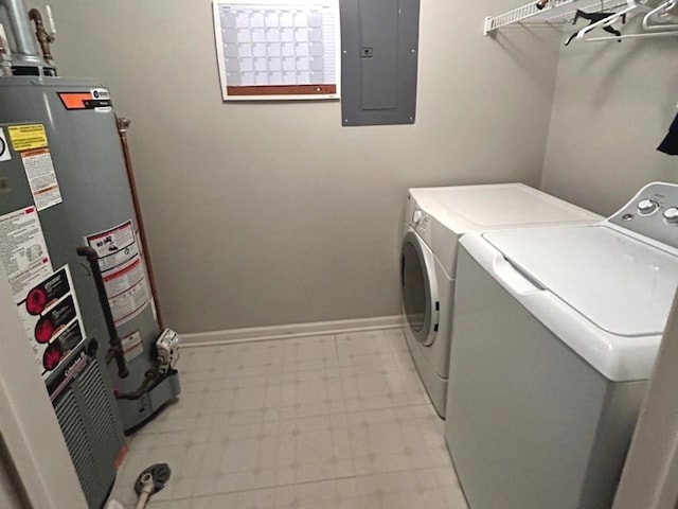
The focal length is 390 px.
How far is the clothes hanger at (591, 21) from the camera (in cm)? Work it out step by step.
Endpoints: (572, 19), (624, 23)
Physical size ≈ 18.1 cm
Apparent size = sqrt((624 - 572)^2 + (23 - 19)^2) = 52 px
Distance from the camera = focal length * physical size / apparent size = 390 * 18.1 / 52 = 135.8 cm
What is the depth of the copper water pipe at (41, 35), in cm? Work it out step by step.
Endpoints: (32, 7), (51, 62)
Physical size ≈ 21.3 cm
Apparent size = sqrt((51 - 32)^2 + (62 - 7)^2) = 58 px
Distance from the camera = focal length * physical size / apparent size = 390 * 21.3 / 58 = 143.2 cm
